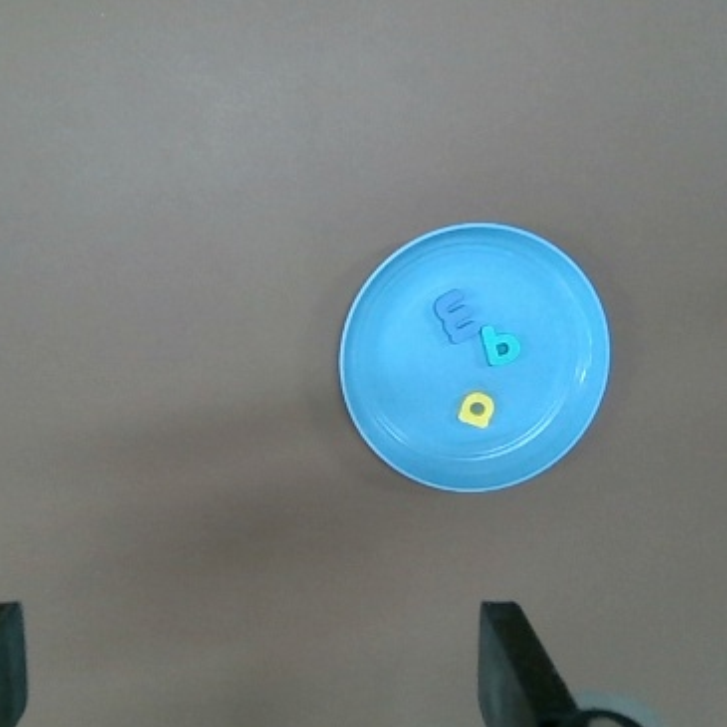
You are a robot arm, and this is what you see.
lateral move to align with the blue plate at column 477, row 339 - Right by 14cm.
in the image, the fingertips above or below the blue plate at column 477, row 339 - Below.
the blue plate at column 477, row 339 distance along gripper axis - 41cm.
